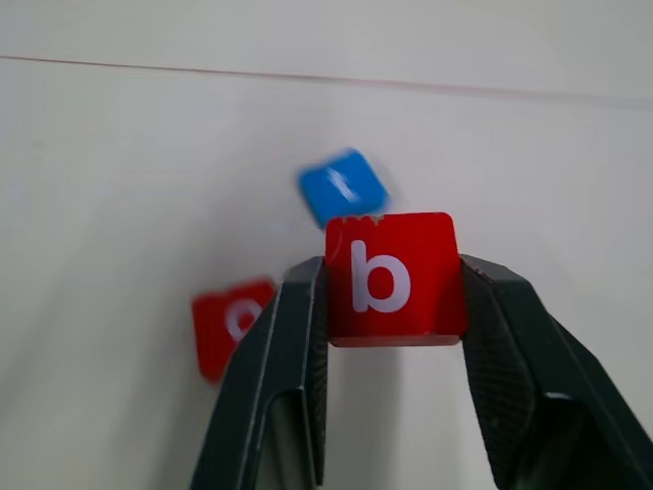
### The spot at (x=300, y=441) or the spot at (x=439, y=313), farther from camera?
the spot at (x=439, y=313)

### distance from camera to the spot at (x=224, y=306)? Use inches. Round it.
Roughly 6 inches from the viewpoint.

### From this vantage point, how far off is the spot at (x=273, y=186)? Use inches. Round it.
About 7 inches.

